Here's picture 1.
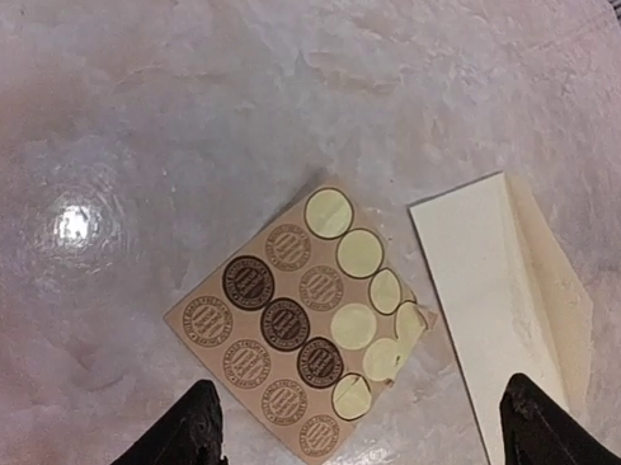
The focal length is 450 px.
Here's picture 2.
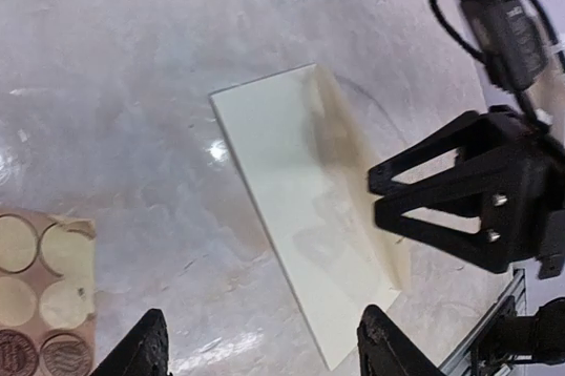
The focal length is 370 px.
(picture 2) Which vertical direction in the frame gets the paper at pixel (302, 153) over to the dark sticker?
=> down
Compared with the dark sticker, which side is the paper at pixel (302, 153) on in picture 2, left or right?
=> right
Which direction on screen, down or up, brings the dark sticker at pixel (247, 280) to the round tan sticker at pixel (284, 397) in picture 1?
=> down
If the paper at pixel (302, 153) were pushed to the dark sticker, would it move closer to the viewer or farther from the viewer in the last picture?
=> closer
